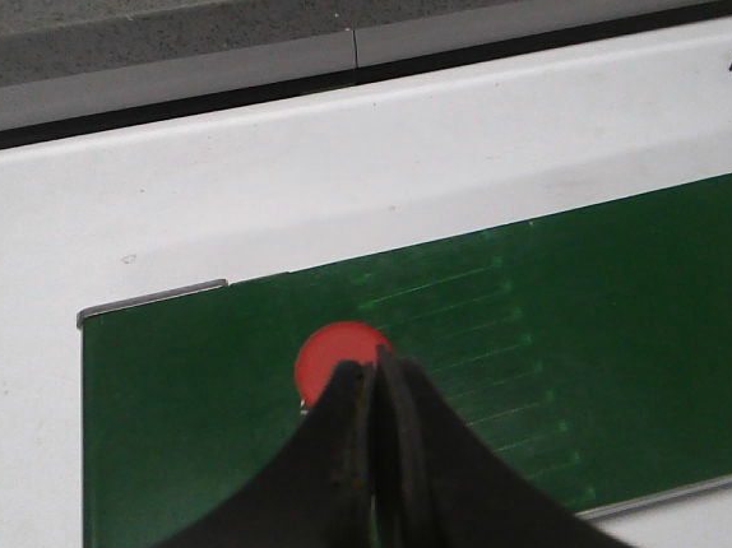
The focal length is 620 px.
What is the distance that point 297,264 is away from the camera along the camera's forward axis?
411 millimetres

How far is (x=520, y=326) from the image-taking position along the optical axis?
313mm

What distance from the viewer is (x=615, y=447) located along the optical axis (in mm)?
285

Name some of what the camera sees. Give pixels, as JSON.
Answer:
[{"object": "red button", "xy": [332, 358]}]

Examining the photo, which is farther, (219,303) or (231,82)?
(231,82)

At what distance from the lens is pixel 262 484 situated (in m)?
0.08

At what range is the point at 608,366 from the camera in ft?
0.99

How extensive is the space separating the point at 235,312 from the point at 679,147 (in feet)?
1.07

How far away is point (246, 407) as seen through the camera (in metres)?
0.30

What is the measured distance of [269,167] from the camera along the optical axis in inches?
17.63

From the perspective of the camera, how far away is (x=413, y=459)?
83mm

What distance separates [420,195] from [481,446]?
354 mm

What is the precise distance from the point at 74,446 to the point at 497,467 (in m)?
0.35

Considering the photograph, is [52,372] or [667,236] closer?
[667,236]

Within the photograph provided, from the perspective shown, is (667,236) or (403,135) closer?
(667,236)

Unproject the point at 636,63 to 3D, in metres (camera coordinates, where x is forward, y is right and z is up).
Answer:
(0.474, 0.206, 0.161)

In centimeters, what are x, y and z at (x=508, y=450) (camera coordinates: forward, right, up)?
(28.7, 6.5, -8.0)

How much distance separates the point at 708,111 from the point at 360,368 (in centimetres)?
43.7
